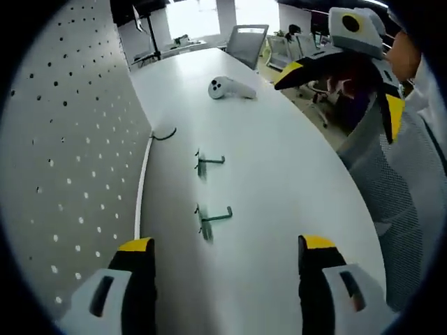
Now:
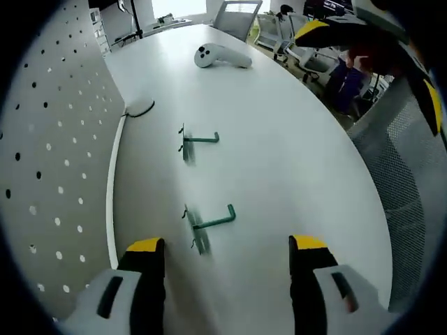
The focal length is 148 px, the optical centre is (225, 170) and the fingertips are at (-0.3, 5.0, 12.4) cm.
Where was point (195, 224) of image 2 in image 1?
[203, 218]
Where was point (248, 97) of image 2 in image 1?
[250, 127]
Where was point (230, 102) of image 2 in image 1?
[235, 131]
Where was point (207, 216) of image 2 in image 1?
[212, 213]
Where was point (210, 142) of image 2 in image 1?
[219, 163]
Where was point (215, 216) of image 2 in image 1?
[217, 214]
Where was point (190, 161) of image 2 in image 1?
[203, 177]
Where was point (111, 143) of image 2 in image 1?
[141, 159]
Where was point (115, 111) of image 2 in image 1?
[142, 132]
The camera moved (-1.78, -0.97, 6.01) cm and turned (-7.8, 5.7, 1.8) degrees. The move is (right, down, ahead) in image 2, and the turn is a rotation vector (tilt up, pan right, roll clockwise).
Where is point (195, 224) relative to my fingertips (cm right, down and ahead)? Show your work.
Match in image 1: (203, 218)
Lens distortion: small
With the camera's turn undone = (203, 218) rotated by (7.8, -5.7, -1.8) degrees = (190, 198)
Shift in y = 198 - 224 = -26 px
Pixels from centre = 198 - 170 = 28 px
Depth = (focal length · move down - pixels from centre · move ahead) / shift = (148 · (-0.97) - 28 · 6.01) / (-26) = (-143.56 - 168.28) / (-26) = -311.84 / (-26) = 12.0 cm
Right of the camera ≈ -2.5 cm
Down from the camera ≈ 4.7 cm
From the fingertips = (right, down, depth) - fingertips = (-2.5, 4.7, 12.0) - (-0.3, 5.0, 12.4) = (-2.2, -0.3, -0.4) cm
Between the fingers? maybe
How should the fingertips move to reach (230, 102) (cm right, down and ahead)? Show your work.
Match in image 1: (235, 131)
Lens distortion: small
With the camera's turn undone = (235, 131) rotated by (7.8, -5.7, -1.8) degrees = (219, 108)
Shift in x = 219 - 230 = -11 px
Pixels from centre = 219 - 225 = -6 px
Depth = (focal length · move right - pixels from centre · move ahead) / shift = (148 · (-1.78) - (-6) · 6.01) / (-11) = (-263.44 - (-36.06)) / (-11) = -227.38 / (-11) = 20.7 cm
Right of the camera ≈ 0.7 cm
Down from the camera ≈ -10.3 cm
From the fingertips = (right, down, depth) - fingertips = (0.7, -10.3, 20.7) - (-0.3, 5.0, 12.4) = (1.0, -15.3, 8.3) cm
Between the fingers? no
